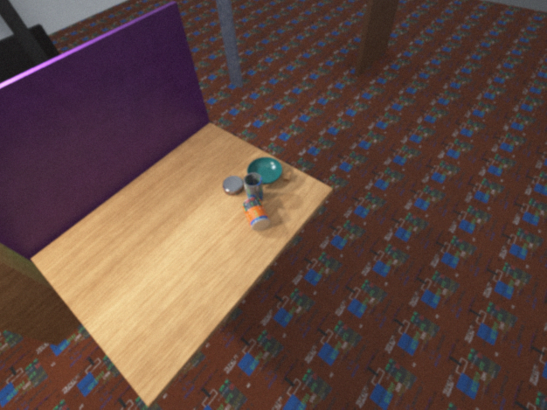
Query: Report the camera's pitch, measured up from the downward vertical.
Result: 35°
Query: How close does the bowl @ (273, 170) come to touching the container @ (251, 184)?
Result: 2.0 centimetres
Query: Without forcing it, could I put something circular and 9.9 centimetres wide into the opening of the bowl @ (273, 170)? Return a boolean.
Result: true
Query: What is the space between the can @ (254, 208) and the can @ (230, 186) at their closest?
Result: 8.4 centimetres
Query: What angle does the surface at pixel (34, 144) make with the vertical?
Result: 0°
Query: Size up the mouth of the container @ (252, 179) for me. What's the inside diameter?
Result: 5.9 centimetres
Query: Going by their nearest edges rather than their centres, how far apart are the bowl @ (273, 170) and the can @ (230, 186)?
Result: 2.8 centimetres
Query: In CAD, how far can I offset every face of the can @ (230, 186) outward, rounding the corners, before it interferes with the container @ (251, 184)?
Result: 3.4 centimetres
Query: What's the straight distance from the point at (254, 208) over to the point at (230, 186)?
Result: 17.8 centimetres
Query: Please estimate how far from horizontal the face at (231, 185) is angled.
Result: 2°
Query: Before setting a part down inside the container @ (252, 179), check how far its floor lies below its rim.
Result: 11.1 centimetres
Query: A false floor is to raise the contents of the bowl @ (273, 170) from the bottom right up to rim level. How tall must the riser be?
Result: 3.2 centimetres
